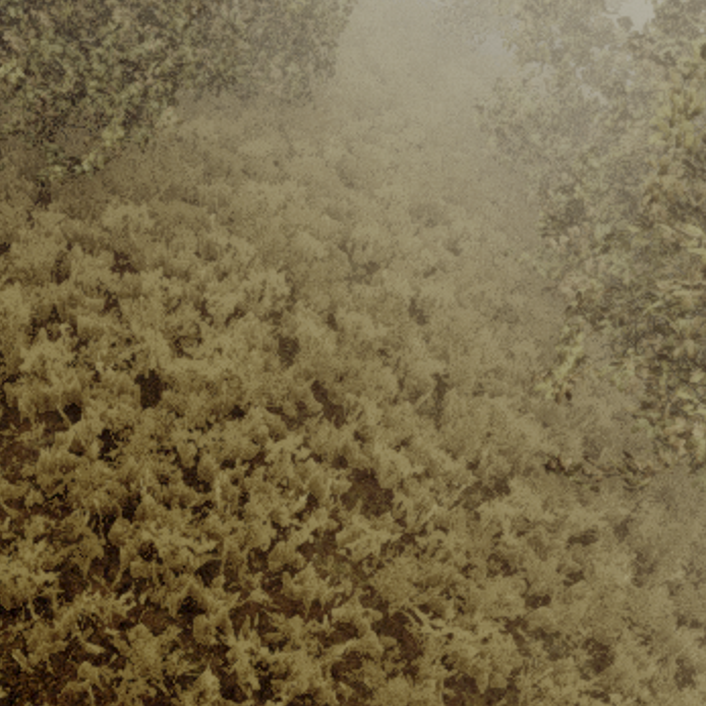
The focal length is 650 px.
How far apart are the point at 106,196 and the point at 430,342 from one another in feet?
14.8

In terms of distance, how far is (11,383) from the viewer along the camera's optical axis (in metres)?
6.40

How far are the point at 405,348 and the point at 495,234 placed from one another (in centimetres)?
415

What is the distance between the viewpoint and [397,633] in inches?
226

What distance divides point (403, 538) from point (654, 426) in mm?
2720

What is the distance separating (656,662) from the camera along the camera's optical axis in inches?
234

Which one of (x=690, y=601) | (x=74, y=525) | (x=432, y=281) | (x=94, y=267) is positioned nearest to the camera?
(x=74, y=525)

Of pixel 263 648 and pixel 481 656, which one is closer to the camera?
pixel 263 648

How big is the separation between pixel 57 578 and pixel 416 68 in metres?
14.2

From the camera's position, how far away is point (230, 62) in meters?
9.31

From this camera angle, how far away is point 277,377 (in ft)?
22.9

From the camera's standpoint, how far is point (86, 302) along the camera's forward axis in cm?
721

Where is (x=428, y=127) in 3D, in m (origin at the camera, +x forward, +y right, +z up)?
(13.61, 1.56, 4.63)

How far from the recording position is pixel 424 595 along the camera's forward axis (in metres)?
5.97

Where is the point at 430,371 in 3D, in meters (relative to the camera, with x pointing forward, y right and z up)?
(8.05, 0.96, -0.24)

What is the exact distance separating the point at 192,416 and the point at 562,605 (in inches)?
159

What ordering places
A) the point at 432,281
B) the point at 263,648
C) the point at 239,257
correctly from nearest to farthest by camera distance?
the point at 263,648, the point at 239,257, the point at 432,281

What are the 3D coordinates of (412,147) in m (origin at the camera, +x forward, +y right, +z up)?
(12.84, 1.16, 3.97)

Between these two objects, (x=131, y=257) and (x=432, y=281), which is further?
(x=432, y=281)

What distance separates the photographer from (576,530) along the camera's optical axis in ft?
22.1

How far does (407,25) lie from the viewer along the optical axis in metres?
18.1

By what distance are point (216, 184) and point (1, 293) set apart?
12.9 ft

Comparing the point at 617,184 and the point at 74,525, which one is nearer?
the point at 74,525
